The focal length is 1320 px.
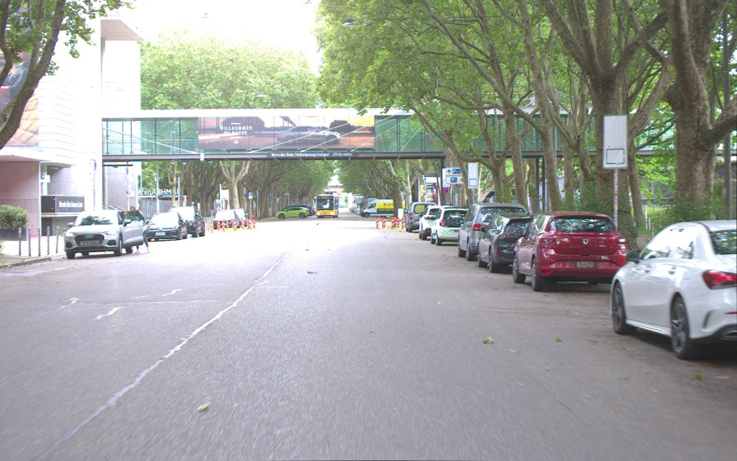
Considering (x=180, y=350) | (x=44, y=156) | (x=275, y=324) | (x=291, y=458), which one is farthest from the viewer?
(x=44, y=156)

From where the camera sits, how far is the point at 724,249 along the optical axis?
44.2 ft

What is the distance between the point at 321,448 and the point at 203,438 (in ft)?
2.65

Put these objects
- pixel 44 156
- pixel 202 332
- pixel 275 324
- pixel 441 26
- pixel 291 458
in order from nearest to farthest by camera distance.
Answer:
pixel 291 458
pixel 202 332
pixel 275 324
pixel 441 26
pixel 44 156

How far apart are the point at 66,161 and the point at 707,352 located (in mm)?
66012

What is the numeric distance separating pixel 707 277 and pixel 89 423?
670 cm

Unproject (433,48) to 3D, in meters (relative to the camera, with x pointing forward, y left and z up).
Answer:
(55.99, -2.86, 7.50)

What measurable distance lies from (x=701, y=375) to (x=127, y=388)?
5.37 m

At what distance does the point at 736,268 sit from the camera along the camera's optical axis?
1295cm

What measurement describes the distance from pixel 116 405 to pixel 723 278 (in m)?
6.16

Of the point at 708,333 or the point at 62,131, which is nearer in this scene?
the point at 708,333

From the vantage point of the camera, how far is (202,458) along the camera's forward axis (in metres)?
8.00

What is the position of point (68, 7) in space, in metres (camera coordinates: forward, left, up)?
(41.46, 9.39, 6.84)

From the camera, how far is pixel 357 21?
175 ft

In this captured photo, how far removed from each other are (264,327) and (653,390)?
6.50m

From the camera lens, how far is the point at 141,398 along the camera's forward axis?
1055 centimetres

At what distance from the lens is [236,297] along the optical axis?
22.2 m

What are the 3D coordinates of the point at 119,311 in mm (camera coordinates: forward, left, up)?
(19644, 3674, -1266)

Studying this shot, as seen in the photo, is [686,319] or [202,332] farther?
[202,332]

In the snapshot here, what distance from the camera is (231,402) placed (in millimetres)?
10304

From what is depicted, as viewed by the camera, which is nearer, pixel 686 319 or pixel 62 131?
pixel 686 319

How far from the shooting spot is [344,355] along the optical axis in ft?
45.1

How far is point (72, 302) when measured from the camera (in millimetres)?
21792
